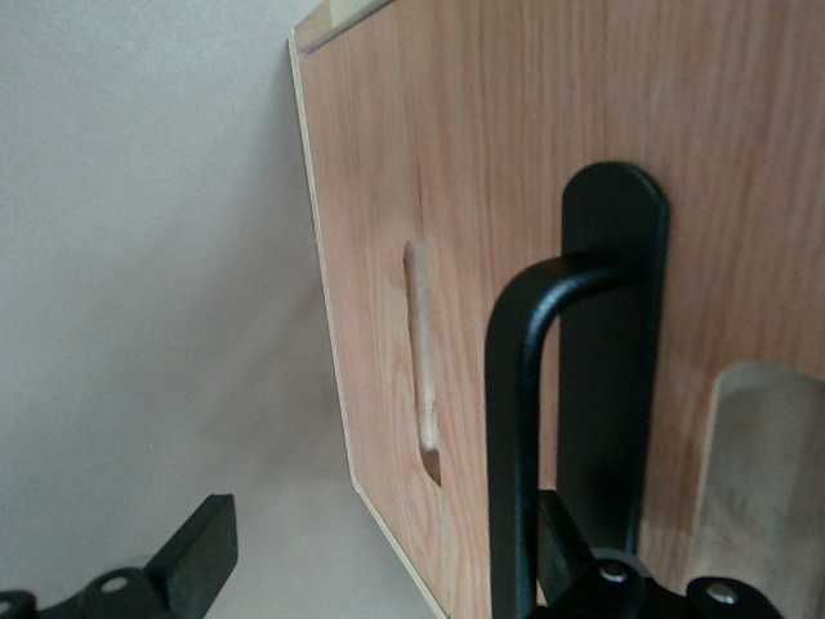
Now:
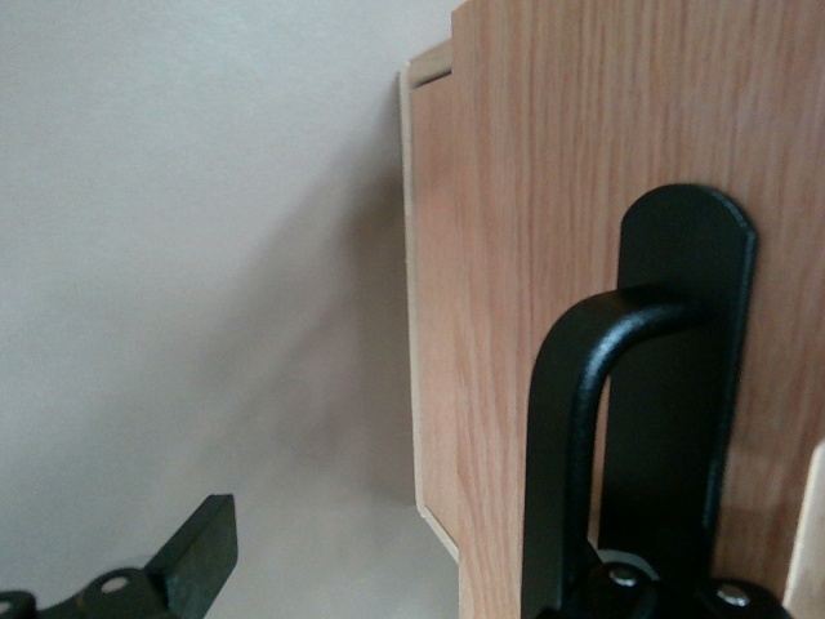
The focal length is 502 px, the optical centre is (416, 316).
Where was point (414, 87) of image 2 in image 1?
[301, 56]
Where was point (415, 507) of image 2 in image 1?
[351, 482]
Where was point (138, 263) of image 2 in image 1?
[18, 261]
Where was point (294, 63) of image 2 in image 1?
[167, 36]
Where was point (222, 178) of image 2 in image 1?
[101, 165]
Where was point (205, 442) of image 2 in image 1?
[121, 437]
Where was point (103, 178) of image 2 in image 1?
out of view
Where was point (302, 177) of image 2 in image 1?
[192, 159]
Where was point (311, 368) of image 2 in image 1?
[226, 354]
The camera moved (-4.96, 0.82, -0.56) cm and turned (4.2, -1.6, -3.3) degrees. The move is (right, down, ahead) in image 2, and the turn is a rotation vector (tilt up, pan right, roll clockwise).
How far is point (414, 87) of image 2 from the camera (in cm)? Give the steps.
In image 1: (301, 56)
Lens distortion: small
Without the rotation = (301, 56) rotated by (-4.2, 1.6, 3.3) degrees = (333, 97)
Shift in x = 333 − 414 = -81 px
Pixels from centre = 333 − 416 = -83 px
Depth = (focal length × move right − pixels from centre × move ahead) / shift = (502 × (-4.96) − (-83) × (-0.56)) / (-81) = (-2489.92 − 46.48) / (-81) = -2536.4 / (-81) = 31.3 cm
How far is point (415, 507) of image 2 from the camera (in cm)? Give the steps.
In image 1: (351, 482)
Lens distortion: small
Without the rotation = (351, 482) rotated by (-4.2, 1.6, 3.3) degrees = (353, 519)
Shift in x = 353 − 415 = -62 px
Pixels from centre = 353 − 416 = -63 px
Depth = (focal length × move right − pixels from centre × move ahead) / shift = (502 × (-4.96) − (-63) × (-0.56)) / (-62) = (-2489.92 − 35.28) / (-62) = -2525.2 / (-62) = 40.7 cm
